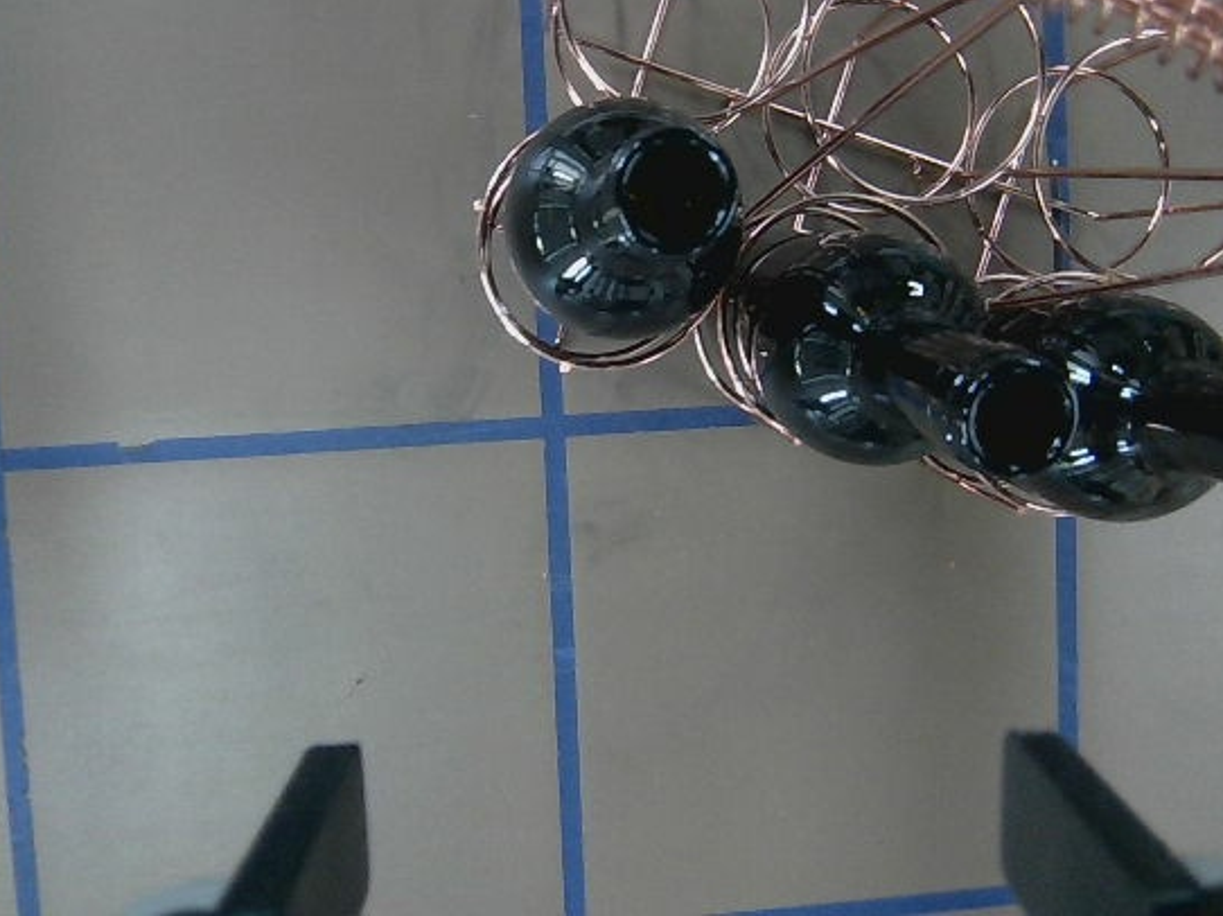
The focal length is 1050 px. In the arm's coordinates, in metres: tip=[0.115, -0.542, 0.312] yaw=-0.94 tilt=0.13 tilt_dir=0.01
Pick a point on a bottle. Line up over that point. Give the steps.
Bottle: at (621, 217)
Going straight down, the gripper lands at: (574, 500)
Error right in the picture: about -0.002 m
Error up in the picture: about 0.089 m
Picture right, in the arm's axes = (cos(yaw), sin(yaw)) = (cos(-0.94), sin(-0.94)) = (0.590, -0.808)
Picture up, in the arm's axes = (-sin(yaw), cos(yaw)) = (0.808, 0.590)
Move = error right * picture right + error up * picture up = -0.002 * (0.590, -0.808) + 0.089 * (0.808, 0.590) = (0.071, 0.054) m
Goal = tip + move = (0.115, -0.542) + (0.071, 0.054) = (0.186, -0.488) m
Distance to move = sqrt(0.071^2 + 0.054^2) = 0.089 m
Lined up to begin with (within 0.02 m)? 0.089 >= 0.02, so no
